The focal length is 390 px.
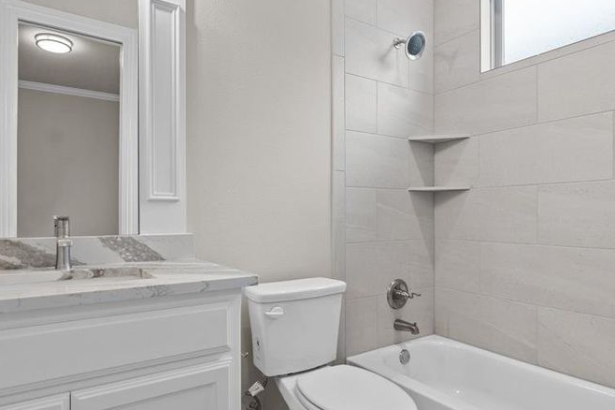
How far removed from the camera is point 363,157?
2.12 metres

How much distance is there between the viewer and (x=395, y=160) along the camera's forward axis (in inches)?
89.2

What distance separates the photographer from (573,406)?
176cm

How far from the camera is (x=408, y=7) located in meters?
2.35

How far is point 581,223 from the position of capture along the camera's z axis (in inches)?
72.9

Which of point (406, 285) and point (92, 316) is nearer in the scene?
point (92, 316)

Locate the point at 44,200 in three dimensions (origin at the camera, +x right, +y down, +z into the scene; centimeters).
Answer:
(-90, -1, 126)

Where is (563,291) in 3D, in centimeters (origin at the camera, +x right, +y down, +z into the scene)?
(117, 40, 191)

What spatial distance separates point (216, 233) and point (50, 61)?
34.1 inches

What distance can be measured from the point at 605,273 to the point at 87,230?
2.12 metres

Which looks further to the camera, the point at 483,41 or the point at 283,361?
the point at 483,41

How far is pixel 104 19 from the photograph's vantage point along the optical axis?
139 cm

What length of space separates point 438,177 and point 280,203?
43.4 inches

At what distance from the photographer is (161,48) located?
4.89 feet

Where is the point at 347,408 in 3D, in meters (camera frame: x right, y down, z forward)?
(0.13, 0.67, 1.28)

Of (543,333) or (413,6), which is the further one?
(413,6)

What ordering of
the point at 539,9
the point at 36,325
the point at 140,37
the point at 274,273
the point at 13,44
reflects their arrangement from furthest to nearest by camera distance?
the point at 539,9, the point at 274,273, the point at 140,37, the point at 13,44, the point at 36,325

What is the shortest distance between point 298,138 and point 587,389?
1.65 meters

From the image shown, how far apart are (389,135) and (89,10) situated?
1.55 metres

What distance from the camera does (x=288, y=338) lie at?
158 cm

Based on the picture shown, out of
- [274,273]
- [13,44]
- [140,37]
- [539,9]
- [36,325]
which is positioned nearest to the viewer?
[36,325]

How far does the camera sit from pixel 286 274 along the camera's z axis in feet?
6.03

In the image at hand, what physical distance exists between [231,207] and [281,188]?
0.28m
